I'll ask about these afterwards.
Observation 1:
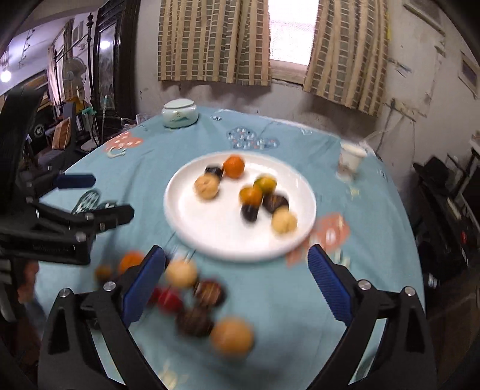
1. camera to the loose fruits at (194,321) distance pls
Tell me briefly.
Estimated at 6.3 inches.
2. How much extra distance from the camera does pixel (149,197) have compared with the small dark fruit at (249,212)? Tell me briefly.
About 1.9 inches further away.
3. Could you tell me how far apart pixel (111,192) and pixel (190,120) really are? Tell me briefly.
About 15.0 inches, straight-line.
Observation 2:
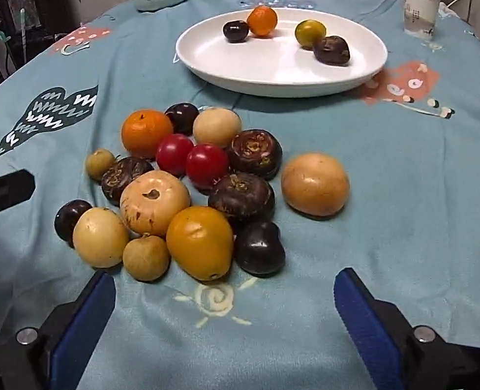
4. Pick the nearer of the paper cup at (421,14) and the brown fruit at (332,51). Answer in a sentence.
It looks like the brown fruit is nearer.
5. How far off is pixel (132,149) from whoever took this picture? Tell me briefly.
Roughly 9.3 inches.
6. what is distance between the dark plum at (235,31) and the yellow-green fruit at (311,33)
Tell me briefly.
About 4.1 inches, straight-line.
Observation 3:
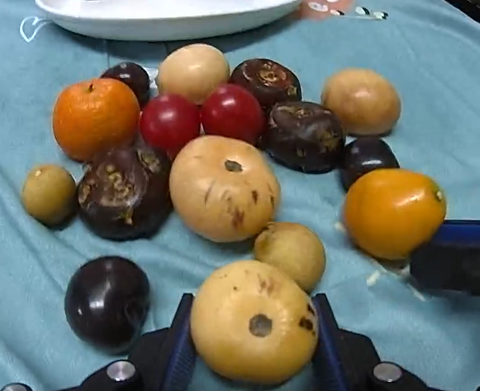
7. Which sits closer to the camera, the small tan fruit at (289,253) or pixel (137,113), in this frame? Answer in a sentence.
The small tan fruit at (289,253) is the nearer one.
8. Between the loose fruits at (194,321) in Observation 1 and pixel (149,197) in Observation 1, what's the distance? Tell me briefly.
Around 9.7 inches.
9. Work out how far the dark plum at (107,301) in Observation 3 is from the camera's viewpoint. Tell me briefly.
4.2 inches.
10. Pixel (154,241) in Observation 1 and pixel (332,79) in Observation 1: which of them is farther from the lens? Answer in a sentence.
Pixel (332,79) in Observation 1 is deeper.
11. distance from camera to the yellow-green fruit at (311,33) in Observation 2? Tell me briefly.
13.2 inches.
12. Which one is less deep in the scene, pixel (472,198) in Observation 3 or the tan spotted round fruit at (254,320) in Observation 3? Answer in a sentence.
That would be the tan spotted round fruit at (254,320) in Observation 3.
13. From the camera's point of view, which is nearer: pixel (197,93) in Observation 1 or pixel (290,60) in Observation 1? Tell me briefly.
Pixel (290,60) in Observation 1, it seems.
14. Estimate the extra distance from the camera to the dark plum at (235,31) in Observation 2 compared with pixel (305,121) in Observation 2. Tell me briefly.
Close to 4.2 inches.
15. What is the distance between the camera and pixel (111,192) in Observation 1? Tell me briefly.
Looks like 12.9 inches.
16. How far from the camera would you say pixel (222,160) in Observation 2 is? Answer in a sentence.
It's 8.2 inches away.
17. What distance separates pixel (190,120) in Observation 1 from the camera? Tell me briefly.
23.3 inches, roughly.
